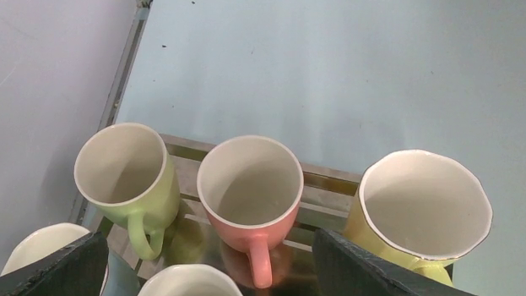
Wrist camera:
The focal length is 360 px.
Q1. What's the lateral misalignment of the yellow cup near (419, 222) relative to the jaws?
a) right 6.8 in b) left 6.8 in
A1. a

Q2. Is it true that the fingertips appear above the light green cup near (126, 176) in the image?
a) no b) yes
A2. a

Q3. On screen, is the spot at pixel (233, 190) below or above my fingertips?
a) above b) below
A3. a

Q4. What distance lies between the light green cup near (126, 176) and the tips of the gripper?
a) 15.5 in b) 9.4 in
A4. b

